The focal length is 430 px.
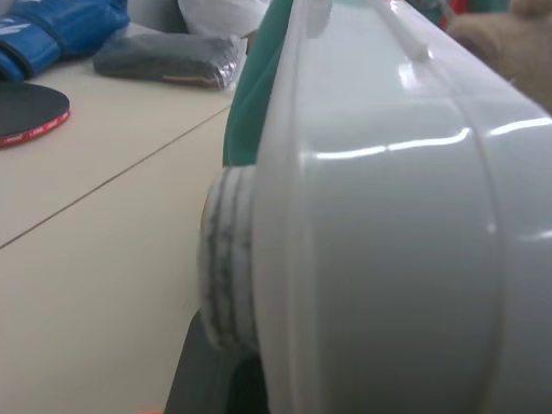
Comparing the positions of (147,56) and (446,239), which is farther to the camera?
(147,56)

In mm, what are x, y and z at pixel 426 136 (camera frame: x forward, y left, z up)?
(53, -19, 9)

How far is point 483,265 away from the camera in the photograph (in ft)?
0.15

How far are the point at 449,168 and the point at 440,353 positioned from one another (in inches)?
0.84

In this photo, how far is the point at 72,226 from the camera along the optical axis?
330mm

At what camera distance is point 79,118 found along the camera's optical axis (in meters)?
0.47

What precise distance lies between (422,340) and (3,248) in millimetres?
331

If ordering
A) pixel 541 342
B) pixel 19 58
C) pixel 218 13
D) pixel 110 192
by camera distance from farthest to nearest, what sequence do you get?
pixel 218 13, pixel 19 58, pixel 110 192, pixel 541 342

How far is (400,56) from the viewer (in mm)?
79

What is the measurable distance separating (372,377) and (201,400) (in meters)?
0.03

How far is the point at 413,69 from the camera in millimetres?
72

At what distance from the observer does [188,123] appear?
1.628ft

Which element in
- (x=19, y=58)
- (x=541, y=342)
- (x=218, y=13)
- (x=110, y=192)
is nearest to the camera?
(x=541, y=342)

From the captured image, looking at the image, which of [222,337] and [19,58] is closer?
[222,337]

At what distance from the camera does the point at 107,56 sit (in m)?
0.58

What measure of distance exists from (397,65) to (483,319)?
0.05 m

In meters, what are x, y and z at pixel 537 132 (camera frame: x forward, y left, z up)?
(0.054, -0.035, 0.010)

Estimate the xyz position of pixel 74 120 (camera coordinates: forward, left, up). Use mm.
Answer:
(466, 216, 94)

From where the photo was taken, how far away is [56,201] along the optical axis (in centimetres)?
35.2

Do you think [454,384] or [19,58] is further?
[19,58]

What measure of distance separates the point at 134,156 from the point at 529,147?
1.345 feet

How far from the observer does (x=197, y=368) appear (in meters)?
0.07

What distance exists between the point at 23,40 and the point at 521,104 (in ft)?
2.04
